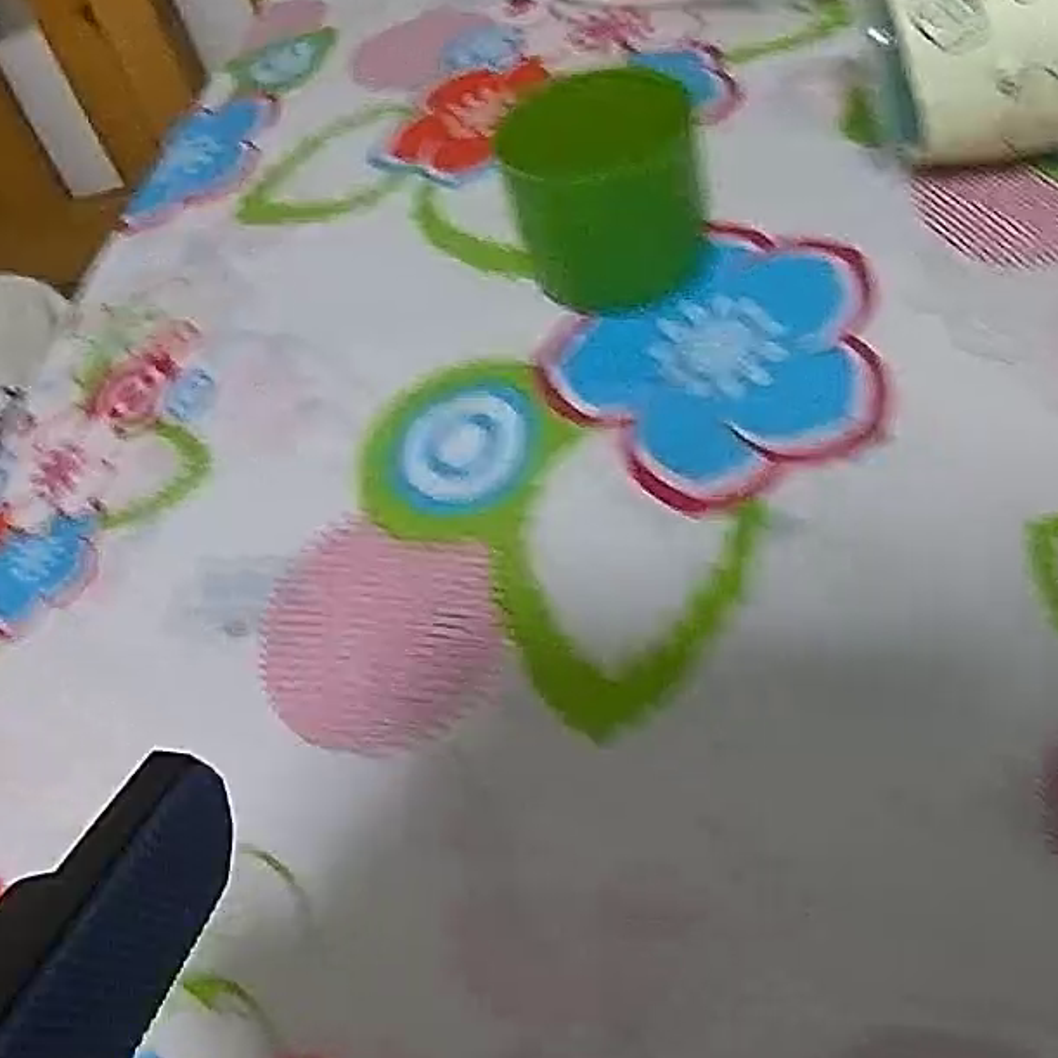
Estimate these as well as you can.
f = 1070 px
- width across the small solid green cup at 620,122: 5 centimeters
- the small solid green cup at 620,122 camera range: 27 centimeters
